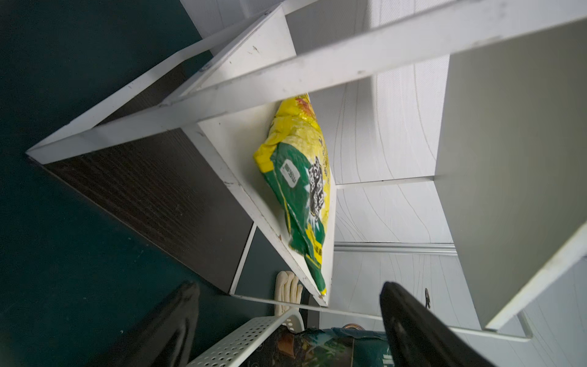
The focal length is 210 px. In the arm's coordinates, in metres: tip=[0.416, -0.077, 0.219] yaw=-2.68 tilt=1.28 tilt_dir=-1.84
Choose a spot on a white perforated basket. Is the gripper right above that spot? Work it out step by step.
White perforated basket: at (231, 350)
Spot straight below the gripper: (67, 275)
Error right in the image ≈ 0.159 m
Error up in the image ≈ -0.094 m
Image right, in the arm's axes = (cos(yaw), sin(yaw)) = (cos(-2.68), sin(-2.68)) = (-0.895, -0.445)
Image up, in the arm's axes = (-sin(yaw), cos(yaw)) = (0.445, -0.895)
Move = error right · image right + error up · image up = 0.159 · (-0.895, -0.445) + (-0.094) · (0.445, -0.895) = (-0.184, 0.013) m
Goal = tip + move = (0.416, -0.077) + (-0.184, 0.013) = (0.232, -0.064) m
Distance to move = √((-0.184)² + 0.013²) = 0.184 m
Lined up (within 0.02 m)? 0.184 ≥ 0.02, so no
